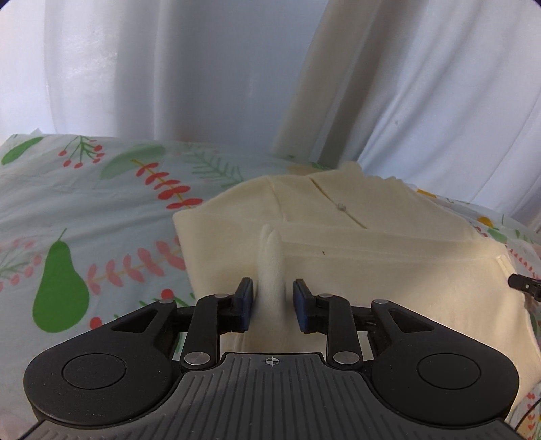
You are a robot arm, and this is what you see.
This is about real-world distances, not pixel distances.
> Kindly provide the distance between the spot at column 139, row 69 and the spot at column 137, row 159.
0.126 metres.
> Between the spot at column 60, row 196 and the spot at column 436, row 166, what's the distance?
0.579 metres.
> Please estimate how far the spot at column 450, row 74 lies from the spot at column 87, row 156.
0.516 metres.
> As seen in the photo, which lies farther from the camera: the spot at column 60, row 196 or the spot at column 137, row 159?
The spot at column 137, row 159.
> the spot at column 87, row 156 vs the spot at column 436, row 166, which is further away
The spot at column 436, row 166.
